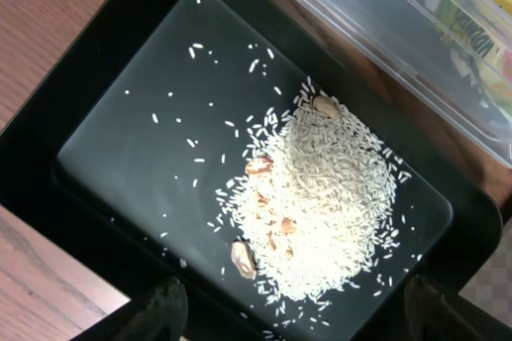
Tell me the horizontal and vertical moves to align the end effector with the container seen at 435,57. Give it in cm. Tell me briefly.
=> Correction is 9.2 centimetres to the right and 5.2 centimetres up.
gap between jaw tips and the black tray seen at 56,203? Give it in cm. Tell me briefly.
=> I'd put it at 19.2 centimetres.
Along the gripper's forward direction, how far do the fingertips have left to the container seen at 435,57? Give it in cm. Tell me briefly.
=> About 14.9 centimetres, forward only.
